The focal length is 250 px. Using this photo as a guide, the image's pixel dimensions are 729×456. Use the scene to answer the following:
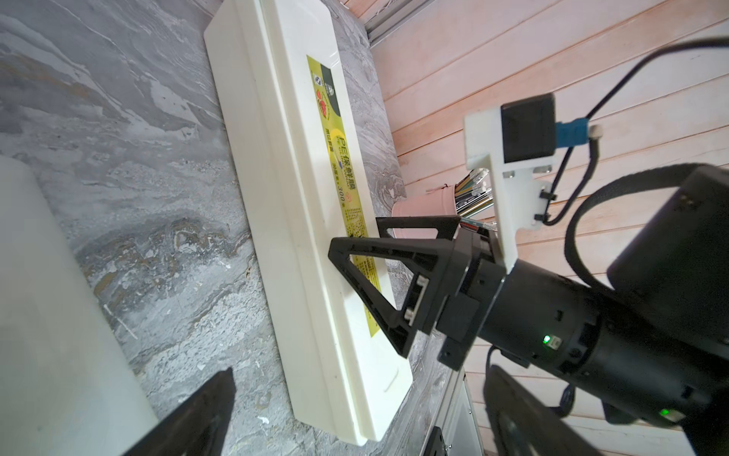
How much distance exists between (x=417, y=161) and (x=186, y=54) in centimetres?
48.0

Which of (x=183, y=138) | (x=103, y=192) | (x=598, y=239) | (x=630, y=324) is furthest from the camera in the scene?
(x=598, y=239)

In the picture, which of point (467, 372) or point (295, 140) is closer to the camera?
point (295, 140)

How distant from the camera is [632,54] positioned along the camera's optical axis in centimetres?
39.9

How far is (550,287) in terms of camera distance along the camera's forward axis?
0.479ft

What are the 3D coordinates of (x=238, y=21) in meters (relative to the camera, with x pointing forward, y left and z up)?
(0.191, 0.089, 0.148)

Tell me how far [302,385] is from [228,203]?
15.6cm

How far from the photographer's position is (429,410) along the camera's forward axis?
17.67 inches

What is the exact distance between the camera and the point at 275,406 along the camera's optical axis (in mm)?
219

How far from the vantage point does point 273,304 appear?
225 mm

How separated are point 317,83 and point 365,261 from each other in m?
0.131

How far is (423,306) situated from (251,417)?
16.7 cm

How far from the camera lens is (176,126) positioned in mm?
193

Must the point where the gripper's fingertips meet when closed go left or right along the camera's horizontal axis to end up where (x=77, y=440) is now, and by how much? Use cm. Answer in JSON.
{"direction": "left", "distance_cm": 9.9}

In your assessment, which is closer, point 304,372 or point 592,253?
point 304,372

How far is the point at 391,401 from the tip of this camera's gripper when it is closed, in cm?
13.2

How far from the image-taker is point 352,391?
0.610ft

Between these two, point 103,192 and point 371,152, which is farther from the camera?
point 371,152

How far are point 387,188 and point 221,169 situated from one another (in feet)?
0.998

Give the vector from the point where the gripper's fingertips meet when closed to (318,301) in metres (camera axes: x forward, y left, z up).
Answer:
(0.092, 0.029, 0.004)

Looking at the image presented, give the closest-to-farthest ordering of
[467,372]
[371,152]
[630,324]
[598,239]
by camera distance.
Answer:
[630,324]
[371,152]
[598,239]
[467,372]

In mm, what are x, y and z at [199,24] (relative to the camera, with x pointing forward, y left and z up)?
(222, 138, 170)

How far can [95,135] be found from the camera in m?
0.155

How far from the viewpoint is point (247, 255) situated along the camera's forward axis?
221 mm

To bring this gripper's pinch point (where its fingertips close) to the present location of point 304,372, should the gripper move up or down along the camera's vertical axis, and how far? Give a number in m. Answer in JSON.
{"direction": "down", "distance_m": 0.058}

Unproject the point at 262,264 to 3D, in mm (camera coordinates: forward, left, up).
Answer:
(224, 83, -25)

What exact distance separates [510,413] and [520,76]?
0.565 m
